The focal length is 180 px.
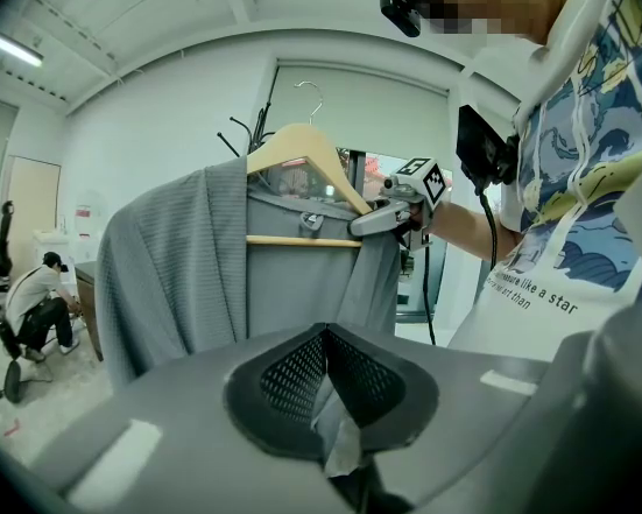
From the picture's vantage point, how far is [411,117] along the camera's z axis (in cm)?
106.8

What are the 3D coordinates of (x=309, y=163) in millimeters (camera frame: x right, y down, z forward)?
(-16, -124, 215)

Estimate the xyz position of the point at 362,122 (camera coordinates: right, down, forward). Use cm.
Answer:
(31.5, -101.1, 109.0)

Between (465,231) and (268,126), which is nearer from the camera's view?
(465,231)

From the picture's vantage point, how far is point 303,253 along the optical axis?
0.256 m

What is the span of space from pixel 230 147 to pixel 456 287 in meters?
1.614

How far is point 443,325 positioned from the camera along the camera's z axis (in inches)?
45.24

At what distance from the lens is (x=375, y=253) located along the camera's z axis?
0.957 ft

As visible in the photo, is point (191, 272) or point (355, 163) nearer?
point (191, 272)

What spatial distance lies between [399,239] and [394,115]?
139.5cm

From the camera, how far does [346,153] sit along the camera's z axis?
118.8 cm

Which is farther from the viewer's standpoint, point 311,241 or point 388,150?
point 388,150

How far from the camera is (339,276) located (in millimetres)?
282

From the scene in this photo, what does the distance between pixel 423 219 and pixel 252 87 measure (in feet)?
4.771

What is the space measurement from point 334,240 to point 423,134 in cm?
148.9

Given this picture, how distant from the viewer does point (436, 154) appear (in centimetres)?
110.9

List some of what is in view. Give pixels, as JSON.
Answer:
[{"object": "garment", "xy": [176, 270]}]

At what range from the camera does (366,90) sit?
41.05 inches
